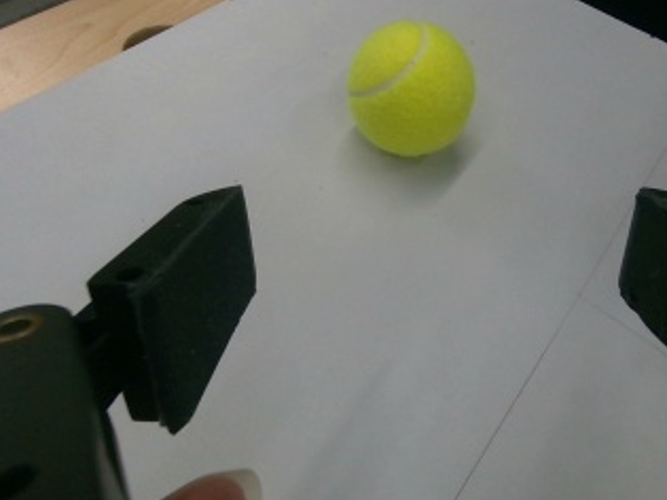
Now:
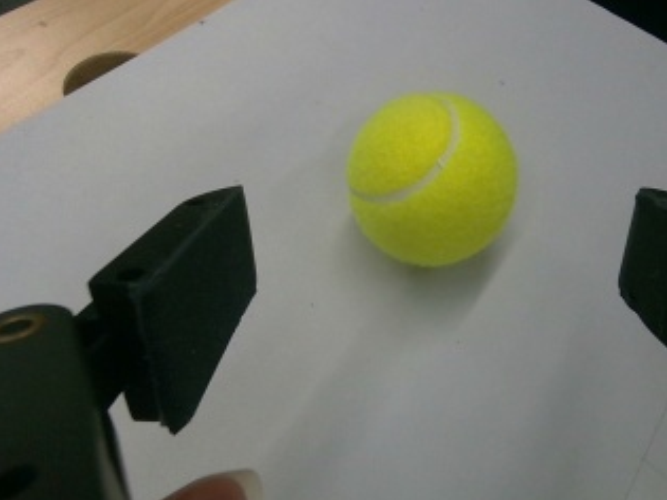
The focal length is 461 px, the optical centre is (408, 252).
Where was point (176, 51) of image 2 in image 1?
[212, 18]
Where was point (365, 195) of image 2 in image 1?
[360, 91]
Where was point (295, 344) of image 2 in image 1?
[308, 212]
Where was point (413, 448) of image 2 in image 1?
[399, 281]
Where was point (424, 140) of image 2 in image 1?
[402, 46]
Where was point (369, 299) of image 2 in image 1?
[365, 185]
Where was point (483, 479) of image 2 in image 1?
[453, 303]
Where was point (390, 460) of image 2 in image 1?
[381, 288]
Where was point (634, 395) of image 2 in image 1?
[573, 253]
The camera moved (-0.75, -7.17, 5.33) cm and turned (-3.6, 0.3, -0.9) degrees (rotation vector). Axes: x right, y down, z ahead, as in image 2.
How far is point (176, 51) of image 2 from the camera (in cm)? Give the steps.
Match in image 1: (212, 18)
Lens distortion: small
Without the rotation = (212, 18) rotated by (3.6, -0.3, 0.9) degrees = (206, -24)
Disparity in y = -24 - 51 = -75 px
Pixels from centre = -24 - 252 = -276 px
Depth = (focal length * move down - pixels from centre * move ahead) / disparity = (461 * (-7.17) - (-276) * 5.33) / (-75) = (-3305.37 - (-1471.08)) / (-75) = -1834.29 / (-75) = 24.5 cm
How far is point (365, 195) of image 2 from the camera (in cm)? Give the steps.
Match in image 1: (360, 91)
Lens distortion: small
Without the rotation = (360, 91) rotated by (3.6, -0.3, 0.9) degrees = (359, 57)
Disparity in y = 57 - 195 = -138 px
Pixels from centre = 57 - 252 = -195 px
Depth = (focal length * move down - pixels from centre * move ahead) / disparity = (461 * (-7.17) - (-195) * 5.33) / (-138) = (-3305.37 - (-1039.35)) / (-138) = -2266.02 / (-138) = 16.4 cm
